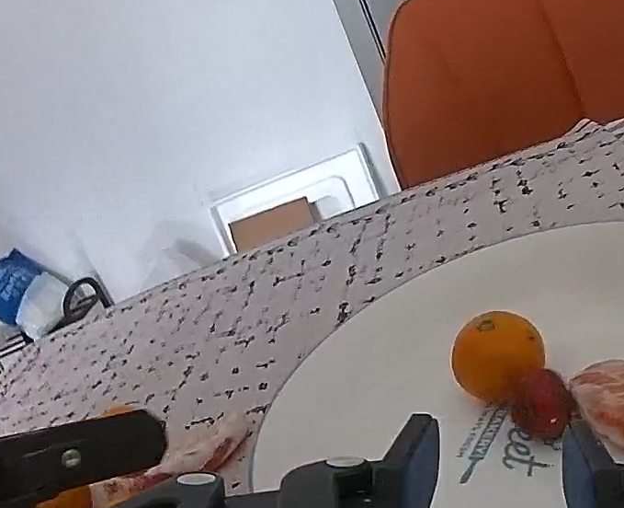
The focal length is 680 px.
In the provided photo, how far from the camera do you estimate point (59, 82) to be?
187.5 centimetres

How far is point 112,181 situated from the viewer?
77.35 inches

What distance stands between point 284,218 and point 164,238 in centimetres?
39.2

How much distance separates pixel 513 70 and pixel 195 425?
0.584 metres

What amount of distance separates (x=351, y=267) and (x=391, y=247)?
32 millimetres

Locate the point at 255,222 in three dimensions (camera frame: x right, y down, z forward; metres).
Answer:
(-0.159, -0.086, 1.889)

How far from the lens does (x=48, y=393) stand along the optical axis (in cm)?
53.7

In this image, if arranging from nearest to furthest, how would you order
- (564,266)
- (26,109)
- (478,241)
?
(564,266) < (478,241) < (26,109)

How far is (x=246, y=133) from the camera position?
183.8cm

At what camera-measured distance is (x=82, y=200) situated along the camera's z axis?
6.572 ft

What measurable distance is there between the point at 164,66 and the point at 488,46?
1.237 meters

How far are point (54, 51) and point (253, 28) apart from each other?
0.613 metres

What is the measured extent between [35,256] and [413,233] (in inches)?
74.72

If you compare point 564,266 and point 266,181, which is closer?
point 564,266

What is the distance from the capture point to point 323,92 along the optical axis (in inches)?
69.28

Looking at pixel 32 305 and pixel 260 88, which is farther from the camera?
pixel 32 305

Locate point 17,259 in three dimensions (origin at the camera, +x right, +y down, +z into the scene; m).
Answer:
(-0.960, 0.011, 2.070)

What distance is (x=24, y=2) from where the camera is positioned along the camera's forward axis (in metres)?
1.800

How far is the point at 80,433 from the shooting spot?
172mm

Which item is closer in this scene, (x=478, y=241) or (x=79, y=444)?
(x=79, y=444)

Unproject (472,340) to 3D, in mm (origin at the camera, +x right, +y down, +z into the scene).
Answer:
(62, 34, 261)

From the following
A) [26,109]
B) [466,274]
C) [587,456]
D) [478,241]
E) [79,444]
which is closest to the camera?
[587,456]

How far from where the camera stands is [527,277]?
30.3 centimetres
